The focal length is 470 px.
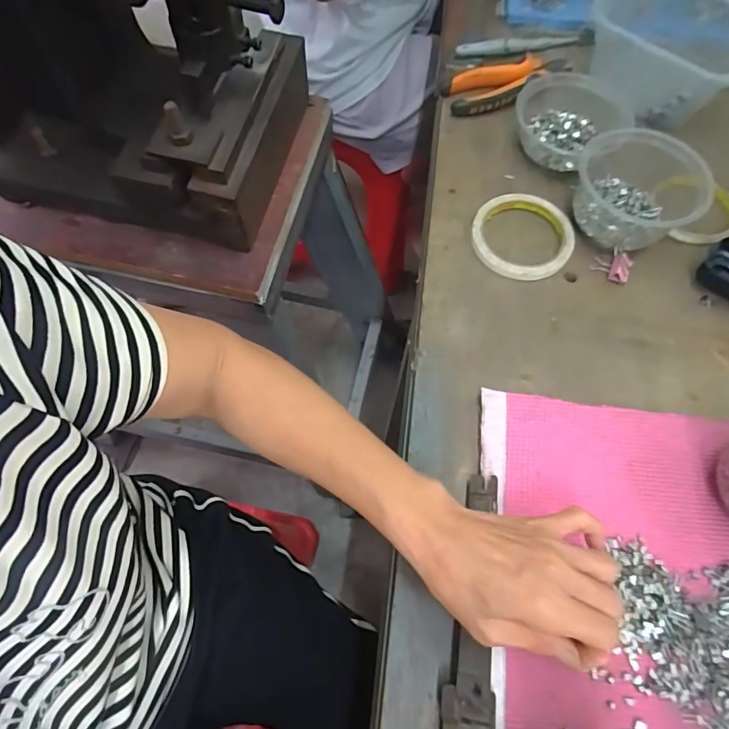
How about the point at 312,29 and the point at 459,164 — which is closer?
the point at 459,164

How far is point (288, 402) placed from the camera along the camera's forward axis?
33.4cm

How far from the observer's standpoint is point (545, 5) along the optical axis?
617mm

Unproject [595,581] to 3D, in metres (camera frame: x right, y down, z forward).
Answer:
(0.139, 0.132, 0.281)

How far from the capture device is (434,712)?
1.002 feet

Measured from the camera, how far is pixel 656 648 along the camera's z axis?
314 millimetres

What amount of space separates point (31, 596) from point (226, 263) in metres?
0.364

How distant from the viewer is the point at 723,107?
2.072ft

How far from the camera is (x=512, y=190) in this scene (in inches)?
19.82

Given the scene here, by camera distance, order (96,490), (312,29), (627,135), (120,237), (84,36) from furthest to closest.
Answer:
(312,29) > (120,237) > (627,135) > (84,36) > (96,490)

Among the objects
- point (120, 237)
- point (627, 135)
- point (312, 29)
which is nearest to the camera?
point (627, 135)

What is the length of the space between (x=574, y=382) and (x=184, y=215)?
0.407m

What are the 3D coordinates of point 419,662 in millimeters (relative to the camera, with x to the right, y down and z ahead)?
(38, 208, 317)

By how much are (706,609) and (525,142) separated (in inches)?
17.80

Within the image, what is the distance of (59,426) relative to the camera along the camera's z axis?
0.718 ft

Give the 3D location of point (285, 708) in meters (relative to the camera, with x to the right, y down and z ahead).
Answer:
(-0.088, 0.380, 0.496)

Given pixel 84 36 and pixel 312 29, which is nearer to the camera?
pixel 84 36

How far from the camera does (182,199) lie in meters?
0.458

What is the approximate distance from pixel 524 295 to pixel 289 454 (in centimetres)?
26.9

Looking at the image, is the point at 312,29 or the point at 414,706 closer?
the point at 414,706

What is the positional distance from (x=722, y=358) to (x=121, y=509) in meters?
0.498

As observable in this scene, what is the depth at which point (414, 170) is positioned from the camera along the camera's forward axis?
1.153 m

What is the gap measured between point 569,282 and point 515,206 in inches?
3.84
